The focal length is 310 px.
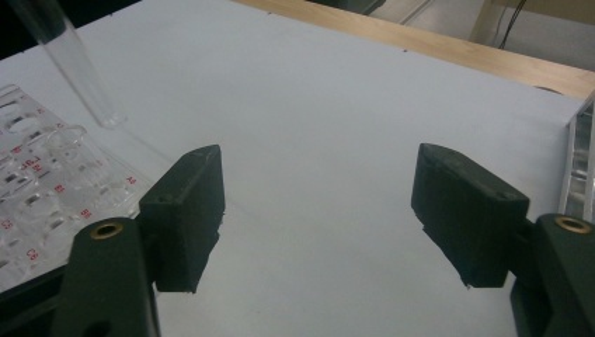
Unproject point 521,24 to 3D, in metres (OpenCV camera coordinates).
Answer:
(1.327, -0.852, 1.793)

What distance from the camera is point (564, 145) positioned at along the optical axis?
0.822 ft

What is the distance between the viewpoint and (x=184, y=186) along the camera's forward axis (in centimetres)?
7.5

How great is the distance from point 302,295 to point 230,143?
14.1 centimetres

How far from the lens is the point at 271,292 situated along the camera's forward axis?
0.599ft

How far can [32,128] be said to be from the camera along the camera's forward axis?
0.180 metres

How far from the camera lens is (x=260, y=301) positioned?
0.180m

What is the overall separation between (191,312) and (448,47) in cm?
41.6

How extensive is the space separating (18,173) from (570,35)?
2.385 m

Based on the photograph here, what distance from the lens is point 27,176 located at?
156 mm

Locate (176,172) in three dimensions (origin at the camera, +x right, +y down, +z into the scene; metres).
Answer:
(-0.033, 0.001, 0.083)

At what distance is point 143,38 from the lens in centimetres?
39.3

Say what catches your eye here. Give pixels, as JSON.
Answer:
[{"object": "clear plastic rack", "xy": [42, 183]}]

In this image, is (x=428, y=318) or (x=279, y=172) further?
(x=279, y=172)

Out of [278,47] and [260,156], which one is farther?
[278,47]

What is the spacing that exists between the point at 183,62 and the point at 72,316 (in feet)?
1.153

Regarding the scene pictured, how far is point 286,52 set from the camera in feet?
1.178

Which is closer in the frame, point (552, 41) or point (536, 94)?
point (536, 94)
